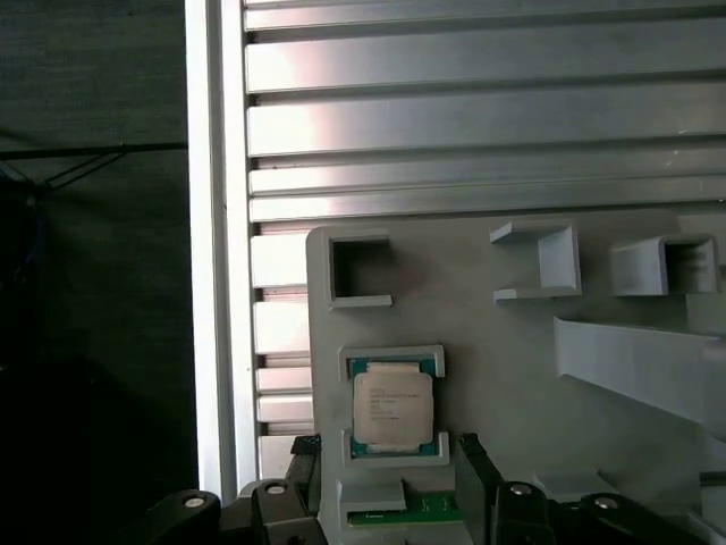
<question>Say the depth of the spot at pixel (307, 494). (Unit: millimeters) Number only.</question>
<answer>119</answer>
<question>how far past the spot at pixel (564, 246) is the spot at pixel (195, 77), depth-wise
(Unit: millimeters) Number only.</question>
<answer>49</answer>
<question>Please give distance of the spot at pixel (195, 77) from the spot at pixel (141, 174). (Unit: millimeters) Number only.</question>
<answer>995</answer>
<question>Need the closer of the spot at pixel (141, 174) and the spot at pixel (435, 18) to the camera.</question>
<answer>spot at pixel (435, 18)</answer>
